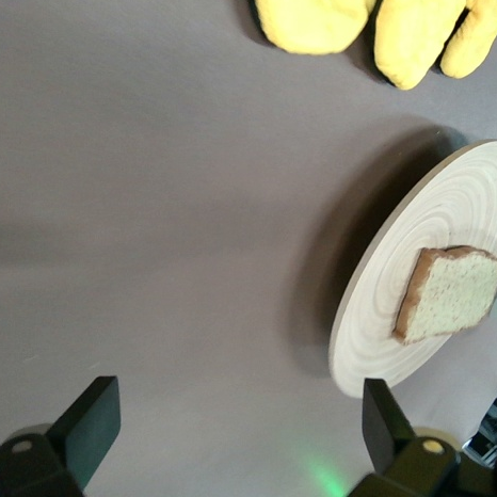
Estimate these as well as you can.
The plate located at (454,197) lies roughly 13.3 inches from the fingertips.
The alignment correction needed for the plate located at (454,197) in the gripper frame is 7.8 inches to the right and 3.5 inches up.
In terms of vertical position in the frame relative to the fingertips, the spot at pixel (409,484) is further down.
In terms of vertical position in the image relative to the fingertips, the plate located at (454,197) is further up.
